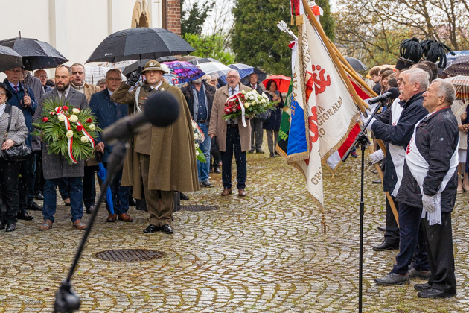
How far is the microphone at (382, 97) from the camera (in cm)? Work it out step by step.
Edges: (368, 102), (399, 91)
Real size across the view ≈ 28.1 cm
Size in the image = √((399 − 368)² + (102 − 91)²) = 33 px
Focal length ≈ 720 px
Distance = focal length × real size / size in the image = 720 × 28.1 / 33 = 613.1 cm
